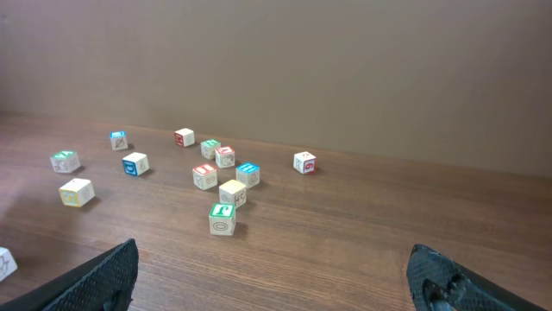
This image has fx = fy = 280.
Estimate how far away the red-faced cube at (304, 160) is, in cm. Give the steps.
Real size ≈ 4.2 cm
Endpoints: (303, 174), (305, 151)
Size in pixels = √((305 − 303)² + (174 − 151)²) = 23 px
Distance = focal length × real size / size in pixels = 280 × 4.2 / 23 = 51.1 cm
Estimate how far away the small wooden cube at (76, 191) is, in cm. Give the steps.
Real size ≈ 4.4 cm
Endpoints: (72, 179), (81, 206)
Size in pixels = √((81 − 72)² + (206 − 179)²) = 28 px
Distance = focal length × real size / size in pixels = 280 × 4.4 / 28 = 44.0 cm
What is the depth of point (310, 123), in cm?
61.2
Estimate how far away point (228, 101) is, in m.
0.638
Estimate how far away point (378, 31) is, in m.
0.508
